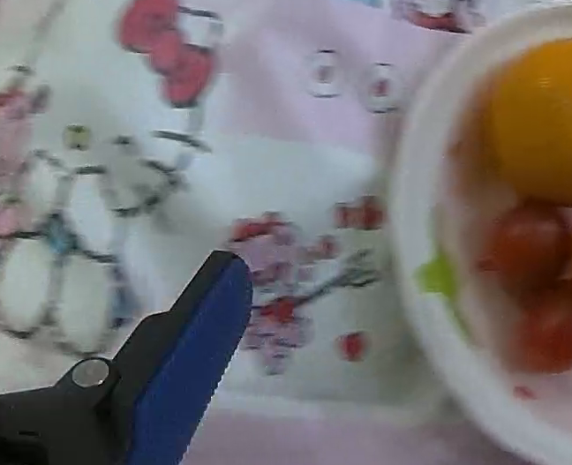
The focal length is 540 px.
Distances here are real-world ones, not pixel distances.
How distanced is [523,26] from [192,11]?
129 millimetres

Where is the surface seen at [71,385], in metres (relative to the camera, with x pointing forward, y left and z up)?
(0.084, 0.037, -0.026)

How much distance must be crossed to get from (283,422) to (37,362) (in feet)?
0.278

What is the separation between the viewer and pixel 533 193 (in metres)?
0.172

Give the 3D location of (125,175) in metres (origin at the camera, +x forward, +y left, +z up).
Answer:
(0.176, 0.054, 0.017)

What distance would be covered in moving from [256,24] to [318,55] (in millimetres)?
26

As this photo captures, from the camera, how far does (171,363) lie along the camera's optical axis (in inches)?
3.59

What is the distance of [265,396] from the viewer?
18.0cm

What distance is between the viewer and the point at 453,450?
17.5cm

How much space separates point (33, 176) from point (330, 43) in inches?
4.63

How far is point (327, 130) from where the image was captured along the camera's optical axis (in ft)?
0.608

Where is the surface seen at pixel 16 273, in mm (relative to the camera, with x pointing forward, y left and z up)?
(172, 94, -18)

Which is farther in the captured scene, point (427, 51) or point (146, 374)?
point (427, 51)

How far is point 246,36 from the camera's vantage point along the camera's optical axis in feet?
0.617

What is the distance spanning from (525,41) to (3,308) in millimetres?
218

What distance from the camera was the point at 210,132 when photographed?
0.181m

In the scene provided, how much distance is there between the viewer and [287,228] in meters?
0.180

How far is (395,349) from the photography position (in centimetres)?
18.1

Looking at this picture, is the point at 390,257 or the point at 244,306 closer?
the point at 244,306

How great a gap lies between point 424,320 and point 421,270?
17 millimetres

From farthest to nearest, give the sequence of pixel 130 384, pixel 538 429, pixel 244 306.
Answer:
pixel 538 429 → pixel 244 306 → pixel 130 384

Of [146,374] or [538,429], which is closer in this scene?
[146,374]

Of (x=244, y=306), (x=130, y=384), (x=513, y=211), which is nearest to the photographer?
(x=130, y=384)
